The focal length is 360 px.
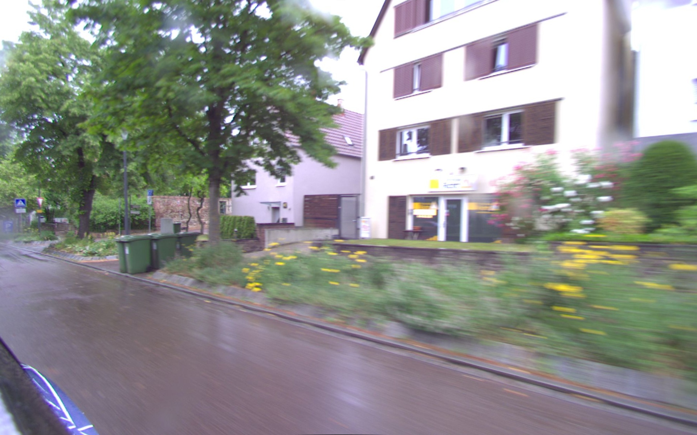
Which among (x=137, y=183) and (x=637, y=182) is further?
(x=137, y=183)

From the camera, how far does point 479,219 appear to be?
1347 centimetres

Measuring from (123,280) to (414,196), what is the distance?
425 inches

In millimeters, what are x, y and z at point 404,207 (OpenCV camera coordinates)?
(2620, -350, 15425)

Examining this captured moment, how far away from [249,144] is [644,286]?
7.81 meters

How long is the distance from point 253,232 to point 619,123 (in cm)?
1637

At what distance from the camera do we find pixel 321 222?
20.0 meters

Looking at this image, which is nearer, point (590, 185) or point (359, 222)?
point (590, 185)

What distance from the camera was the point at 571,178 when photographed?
28.1ft

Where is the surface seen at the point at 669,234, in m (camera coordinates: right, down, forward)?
(6.36, 0.35, 7.05)

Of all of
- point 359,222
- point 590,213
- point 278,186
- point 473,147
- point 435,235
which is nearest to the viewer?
point 590,213

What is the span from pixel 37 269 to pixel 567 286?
1527 cm

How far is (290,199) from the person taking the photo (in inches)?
820

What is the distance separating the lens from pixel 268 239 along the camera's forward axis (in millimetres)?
15925

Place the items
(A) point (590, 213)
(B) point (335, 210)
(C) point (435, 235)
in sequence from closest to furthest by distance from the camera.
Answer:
(A) point (590, 213) < (C) point (435, 235) < (B) point (335, 210)

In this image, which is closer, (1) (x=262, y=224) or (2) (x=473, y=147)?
(2) (x=473, y=147)

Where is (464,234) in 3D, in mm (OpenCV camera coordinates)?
(4612, 686, 13742)

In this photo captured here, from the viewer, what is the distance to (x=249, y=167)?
11.3 m

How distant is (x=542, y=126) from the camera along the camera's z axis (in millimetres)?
11685

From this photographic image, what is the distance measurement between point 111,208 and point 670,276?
35.2m

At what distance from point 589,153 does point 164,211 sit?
107 feet

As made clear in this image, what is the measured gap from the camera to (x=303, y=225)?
69.4ft

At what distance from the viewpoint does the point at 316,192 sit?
72.1ft
